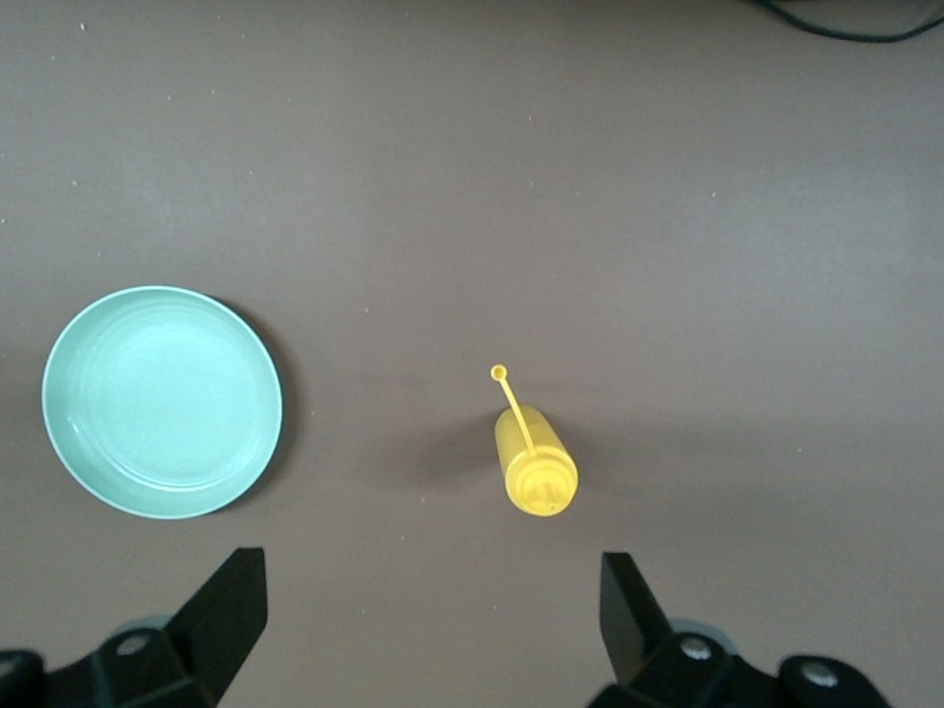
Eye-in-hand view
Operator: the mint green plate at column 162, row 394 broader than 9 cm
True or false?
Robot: true
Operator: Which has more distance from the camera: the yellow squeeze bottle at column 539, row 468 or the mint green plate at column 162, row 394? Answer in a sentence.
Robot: As for the mint green plate at column 162, row 394 and the yellow squeeze bottle at column 539, row 468, the farther away is the mint green plate.
